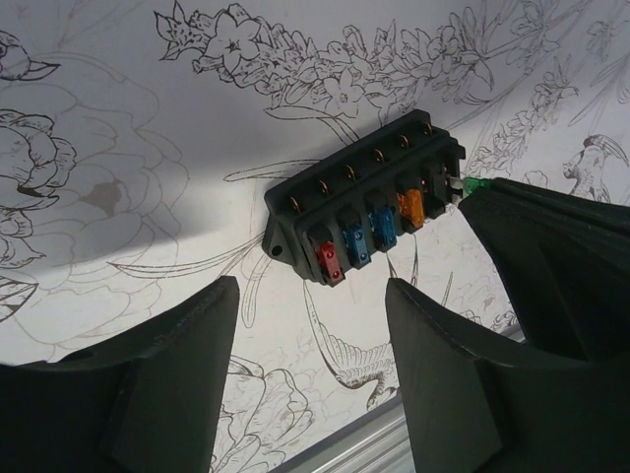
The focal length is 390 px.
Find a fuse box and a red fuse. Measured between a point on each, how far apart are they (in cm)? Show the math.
Fuse box: at (346, 209), depth ≈ 16.5 cm
Red fuse: at (327, 255), depth ≈ 16.2 cm
Difference in the image plane ≈ 2.1 cm
Depth difference = 16.5 - 16.2 = 0.3 cm
Total distance = √(difference in the image plane² + depth difference²) = √(2.1² + 0.3²) = 2.1 cm
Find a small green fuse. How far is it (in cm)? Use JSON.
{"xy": [471, 182], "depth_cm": 16.5}
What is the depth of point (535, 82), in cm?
23.8
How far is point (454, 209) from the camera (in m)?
0.251
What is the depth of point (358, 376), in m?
0.279
